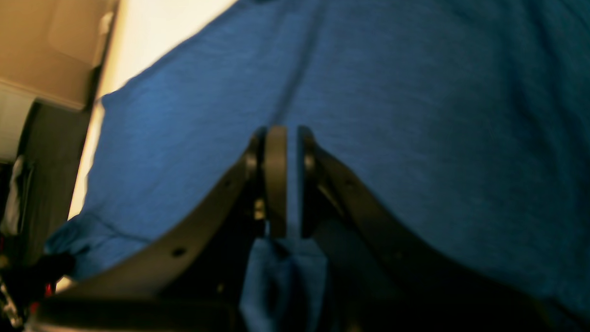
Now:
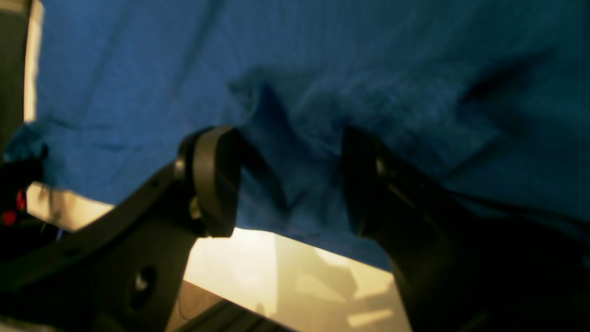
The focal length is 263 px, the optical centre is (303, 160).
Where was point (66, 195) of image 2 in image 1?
hidden
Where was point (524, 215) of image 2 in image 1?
out of view
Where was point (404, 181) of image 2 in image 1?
on the gripper
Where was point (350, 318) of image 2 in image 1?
out of view
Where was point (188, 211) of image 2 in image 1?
on the gripper
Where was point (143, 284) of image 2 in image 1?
on the gripper
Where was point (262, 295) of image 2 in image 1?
out of view
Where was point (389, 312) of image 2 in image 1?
out of view
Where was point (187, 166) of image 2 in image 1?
on the gripper
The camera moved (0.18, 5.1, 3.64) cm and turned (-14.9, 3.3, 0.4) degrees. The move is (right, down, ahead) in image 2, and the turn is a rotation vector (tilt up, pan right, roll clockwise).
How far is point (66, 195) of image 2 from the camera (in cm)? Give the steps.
Same point in image 1: hidden, so can't triangulate
Estimated depth ≈ 34.6 cm
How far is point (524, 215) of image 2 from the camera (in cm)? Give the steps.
Same point in image 1: out of view, so can't triangulate
Estimated depth ≈ 9.4 cm
